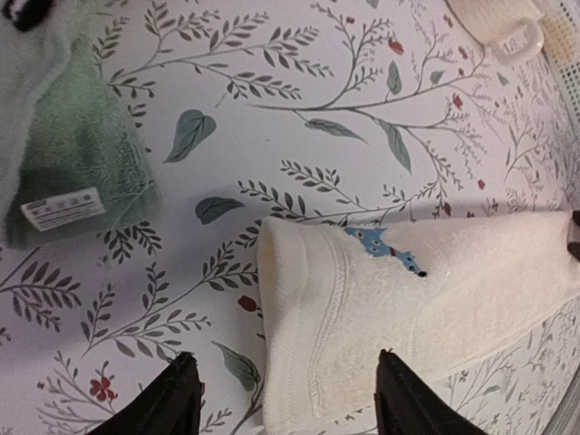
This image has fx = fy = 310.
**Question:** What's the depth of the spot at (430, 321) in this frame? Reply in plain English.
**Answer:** About 178 millimeters from the camera.

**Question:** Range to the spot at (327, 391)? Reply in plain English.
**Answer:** Maybe 151 millimeters.

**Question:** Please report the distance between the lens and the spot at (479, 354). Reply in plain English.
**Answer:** Looks like 202 millimeters.

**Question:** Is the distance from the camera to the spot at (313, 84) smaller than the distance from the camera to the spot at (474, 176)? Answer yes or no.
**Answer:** Yes.

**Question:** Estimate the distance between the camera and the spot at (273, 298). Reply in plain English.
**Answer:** I'd say 119 millimeters.

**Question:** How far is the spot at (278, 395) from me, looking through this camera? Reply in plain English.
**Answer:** Roughly 129 millimeters from the viewpoint.

